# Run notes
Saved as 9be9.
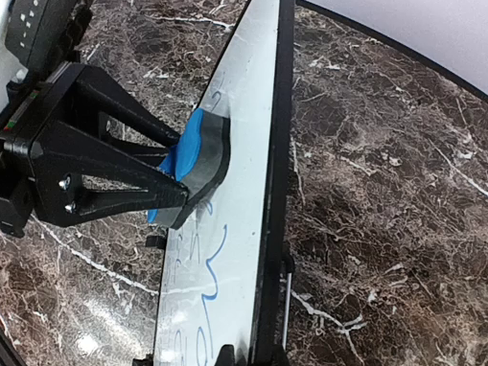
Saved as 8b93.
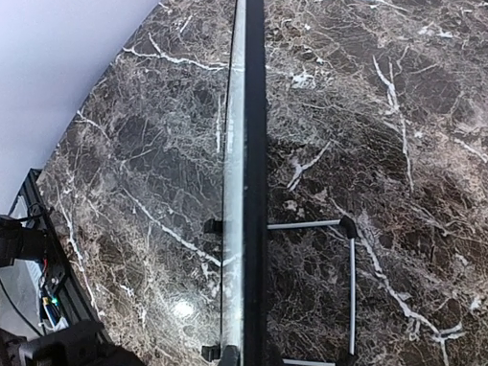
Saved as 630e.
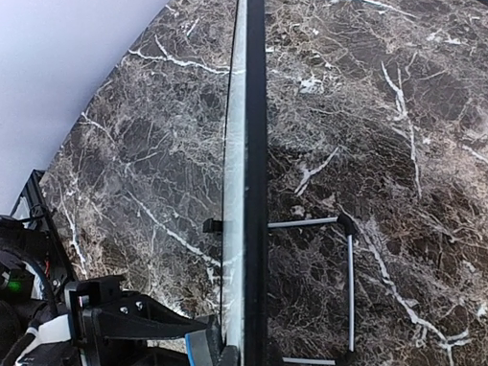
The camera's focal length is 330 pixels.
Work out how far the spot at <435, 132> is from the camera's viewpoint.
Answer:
12.1 inches
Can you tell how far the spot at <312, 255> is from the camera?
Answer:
13.2 inches
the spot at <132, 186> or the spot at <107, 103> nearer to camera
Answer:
the spot at <132, 186>
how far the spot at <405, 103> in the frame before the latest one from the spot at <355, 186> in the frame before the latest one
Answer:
4.4 inches
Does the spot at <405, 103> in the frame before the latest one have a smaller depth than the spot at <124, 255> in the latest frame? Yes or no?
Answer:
yes
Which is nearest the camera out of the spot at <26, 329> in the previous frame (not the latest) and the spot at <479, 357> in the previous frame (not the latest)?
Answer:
the spot at <479, 357> in the previous frame (not the latest)
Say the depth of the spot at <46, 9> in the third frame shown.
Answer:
18.9 inches
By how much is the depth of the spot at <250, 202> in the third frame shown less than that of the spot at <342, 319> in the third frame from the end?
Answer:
9.7 inches
